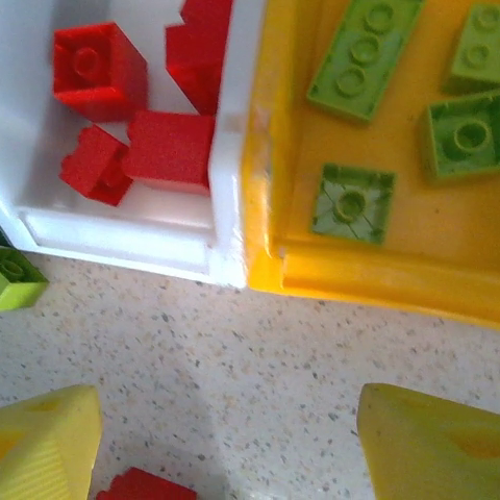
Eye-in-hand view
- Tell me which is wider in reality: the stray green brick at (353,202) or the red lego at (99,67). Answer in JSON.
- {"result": "red lego"}
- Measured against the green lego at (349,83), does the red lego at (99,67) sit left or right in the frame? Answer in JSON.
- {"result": "left"}
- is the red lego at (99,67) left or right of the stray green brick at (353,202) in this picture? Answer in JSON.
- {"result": "left"}
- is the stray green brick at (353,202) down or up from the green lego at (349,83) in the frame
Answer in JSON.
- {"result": "down"}
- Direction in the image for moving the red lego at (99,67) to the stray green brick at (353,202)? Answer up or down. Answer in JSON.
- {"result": "down"}
